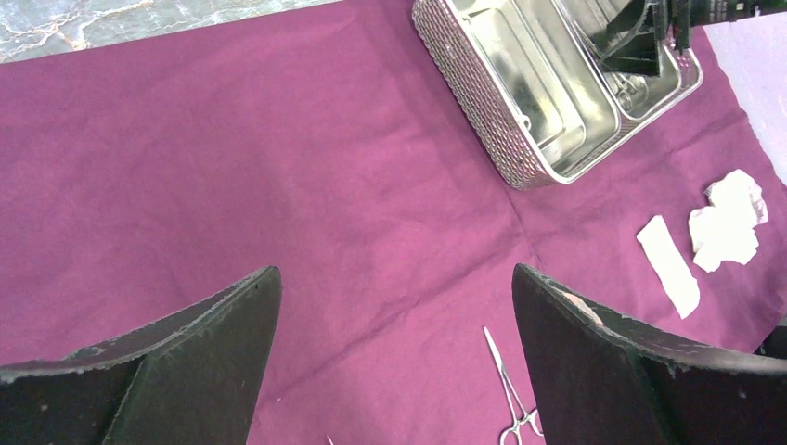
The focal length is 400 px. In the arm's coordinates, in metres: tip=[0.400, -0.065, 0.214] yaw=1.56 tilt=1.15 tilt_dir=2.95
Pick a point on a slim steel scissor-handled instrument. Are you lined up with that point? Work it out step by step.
Slim steel scissor-handled instrument: pixel (501, 371)
Spot straight below the gripper: (306, 300)
Gap right in the picture ≈ 0.194 m
Gap up in the picture ≈ -0.066 m
Picture right, in the arm's axes = (cos(yaw), sin(yaw)) = (cos(1.56), sin(1.56)) = (0.011, 1.000)
Picture up, in the arm's axes = (-sin(yaw), cos(yaw)) = (-1.000, 0.011)
Move = gap right * picture right + gap up * picture up = 0.194 * (0.011, 1.000) + (-0.066) * (-1.000, 0.011) = (0.068, 0.193) m
Target = tip + move = (0.400, -0.065) + (0.068, 0.193) = (0.468, 0.128) m
Length of the move = sqrt(0.068^2 + 0.193^2) = 0.205 m
Lined up (within 0.02 m)? 0.205 >= 0.02, so no
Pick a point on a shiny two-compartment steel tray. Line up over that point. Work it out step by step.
Shiny two-compartment steel tray: pixel (556, 111)
Spot straight below the gripper: (306, 300)
Gap right in the picture ≈ 0.289 m
Gap up in the picture ≈ 0.230 m
Picture right, in the arm's axes = (cos(yaw), sin(yaw)) = (cos(1.56), sin(1.56)) = (0.011, 1.000)
Picture up, in the arm's axes = (-sin(yaw), cos(yaw)) = (-1.000, 0.011)
Move = gap right * picture right + gap up * picture up = 0.289 * (0.011, 1.000) + 0.230 * (-1.000, 0.011) = (-0.227, 0.292) m
Target = tip + move = (0.400, -0.065) + (-0.227, 0.292) = (0.173, 0.227) m
Length of the move = sqrt((-0.227)^2 + 0.292^2) = 0.370 m
Already lined up (within 0.02 m)? 0.370 >= 0.02, so no
